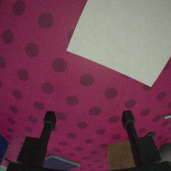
the tile near (130,31) gripper-relative location: Right by 1 in, up by 3 in, forward by 0 in.
Wrist-cam up/down from the gripper axis toward the phone near (59,163): Down.
the phone near (59,163) left/right of gripper: Left.
depth of the phone near (59,163): 8 in.
